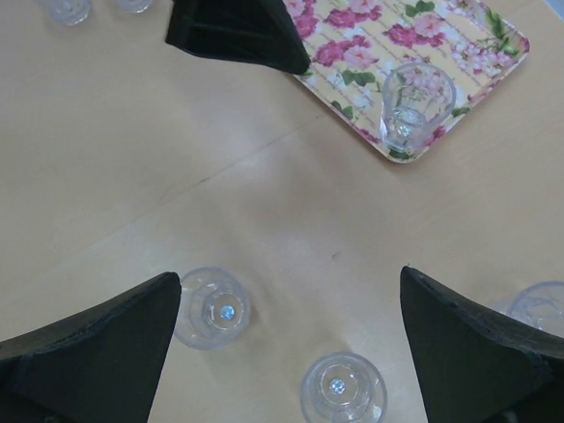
1. Tell me whether the jaws would still fall short of the floral tray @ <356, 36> once pushed 70 centimetres along their axis. Answer yes or no.
no
2. Tell me whether the jaws would still fall short of the small tumbler @ <419, 92> once pushed 70 centimetres along their axis. Answer yes or no.
no
3. Horizontally speaking, is the floral tray right of the tool tip? Answer yes or no.
yes
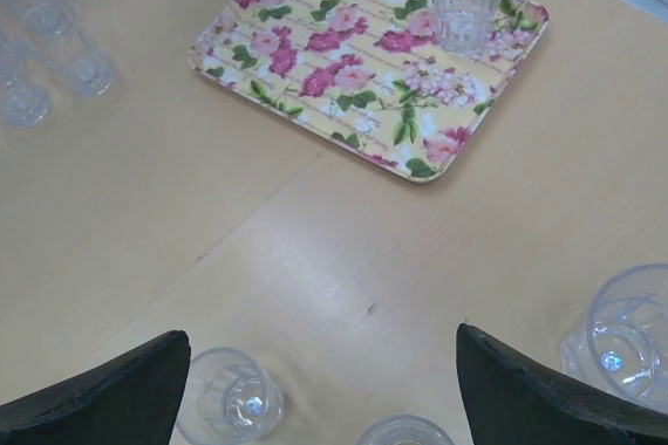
4. Tell me whether the jaws would still fall short of the floral tray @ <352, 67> once pushed 53 centimetres along their axis. Answer yes or no.
no
5. Horizontally speaking, is the floral tray right of the tool tip? Answer yes or no.
yes
